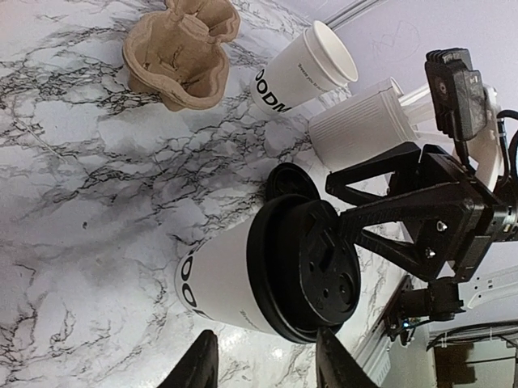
Horizontally, the lid near column 288, row 178 is offset from the gripper to the right.
With respect to the gripper tips, the lateral displacement of the cup near column 316, row 65 is 56 mm right.
To bring the jaws onto the cup near column 316, row 65 vertically in the wrist view, the gripper should travel 108 mm up.
The depth at the lid near column 288, row 178 is 340 mm.
The fingertips would draw even with the cup near column 316, row 65 after a forward move of 249 mm.
